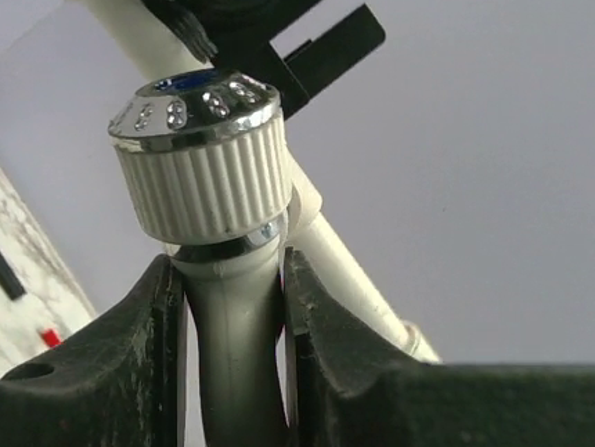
Which object has the greater depth, the spot at pixel column 483, row 67 or the spot at pixel column 392, row 352?
a) the spot at pixel column 483, row 67
b) the spot at pixel column 392, row 352
-> a
Estimate, in the real 3D scene, the distance from the spot at pixel column 483, row 67 to the spot at pixel column 476, row 336.
a) 74 mm
b) 34 mm
c) 161 mm
d) 353 mm
-> d
Between the spot at pixel column 422, row 42 and the spot at pixel column 226, row 159, what's closest to the camera?
a) the spot at pixel column 422, row 42
b) the spot at pixel column 226, row 159
-> b
Work out whether the spot at pixel column 476, row 336 or the spot at pixel column 295, row 103 is the more distant one.
a) the spot at pixel column 476, row 336
b) the spot at pixel column 295, row 103
-> a
Determine whether the spot at pixel column 324, row 208 is located at a distance greater than 440 mm from the camera.
a) Yes
b) No
-> a
